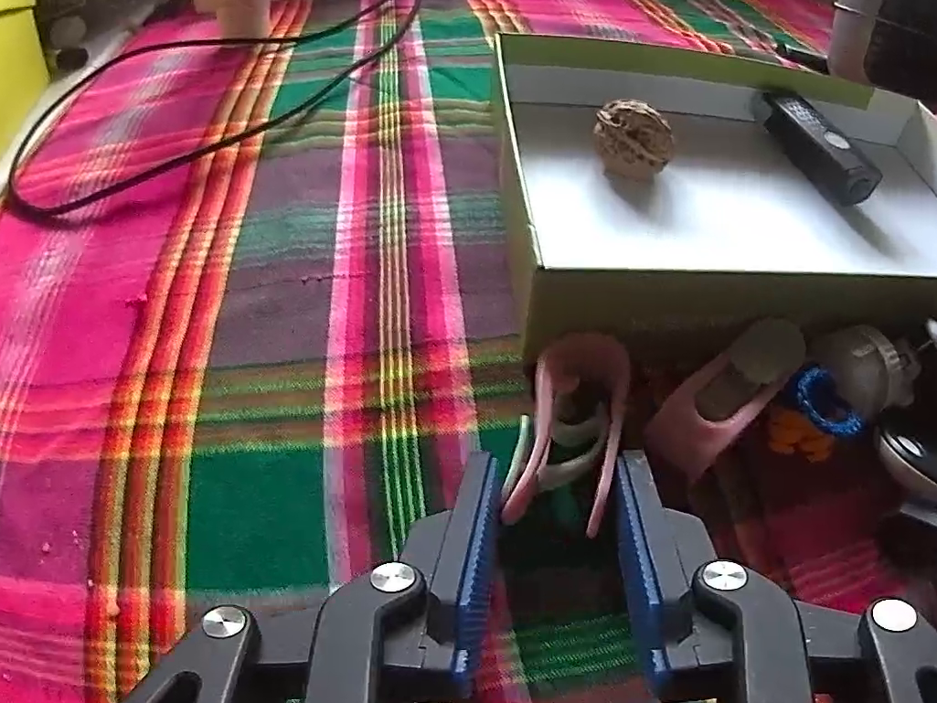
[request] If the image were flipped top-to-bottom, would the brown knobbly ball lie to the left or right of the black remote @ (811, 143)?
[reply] left
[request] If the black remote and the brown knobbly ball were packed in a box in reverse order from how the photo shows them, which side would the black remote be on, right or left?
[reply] left
